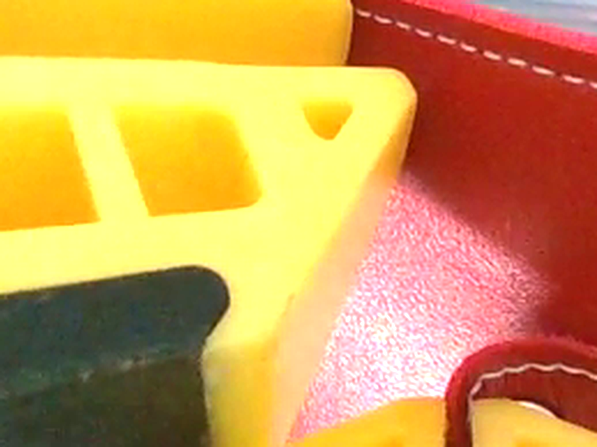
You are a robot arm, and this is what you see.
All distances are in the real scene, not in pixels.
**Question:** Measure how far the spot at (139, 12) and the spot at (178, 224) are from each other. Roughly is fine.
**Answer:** The distance of the spot at (139, 12) from the spot at (178, 224) is about 30 millimetres.

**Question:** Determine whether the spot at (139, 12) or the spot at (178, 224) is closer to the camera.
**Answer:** The nearer to the camera, of the spot at (139, 12) and the spot at (178, 224), is the spot at (178, 224).

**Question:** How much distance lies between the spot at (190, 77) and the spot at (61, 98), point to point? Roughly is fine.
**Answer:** distance from the spot at (190, 77) to the spot at (61, 98) is roughly 11 millimetres

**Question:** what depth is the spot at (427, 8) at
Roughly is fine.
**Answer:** The spot at (427, 8) lies at roughly 88 millimetres from the camera.

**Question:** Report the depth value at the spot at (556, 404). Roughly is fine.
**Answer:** Looking through the camera, the spot at (556, 404) is about 91 millimetres away.

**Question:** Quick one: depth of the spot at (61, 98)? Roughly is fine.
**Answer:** The depth of the spot at (61, 98) is 67 millimetres.

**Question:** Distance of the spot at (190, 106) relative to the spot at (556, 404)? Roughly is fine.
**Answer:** The spot at (190, 106) lies at a distance from the spot at (556, 404) of about 48 millimetres.

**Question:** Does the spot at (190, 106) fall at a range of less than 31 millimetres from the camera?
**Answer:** no

